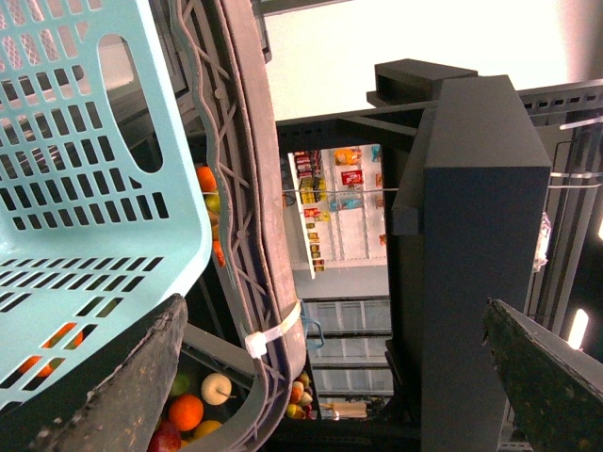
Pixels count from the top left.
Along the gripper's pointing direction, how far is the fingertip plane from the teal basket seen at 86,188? About 8.8 inches
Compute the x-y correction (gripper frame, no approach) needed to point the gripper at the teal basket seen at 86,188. 7.7 inches left, then 2.5 inches down
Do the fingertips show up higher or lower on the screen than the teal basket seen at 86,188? Lower
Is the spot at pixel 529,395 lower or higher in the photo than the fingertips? Lower
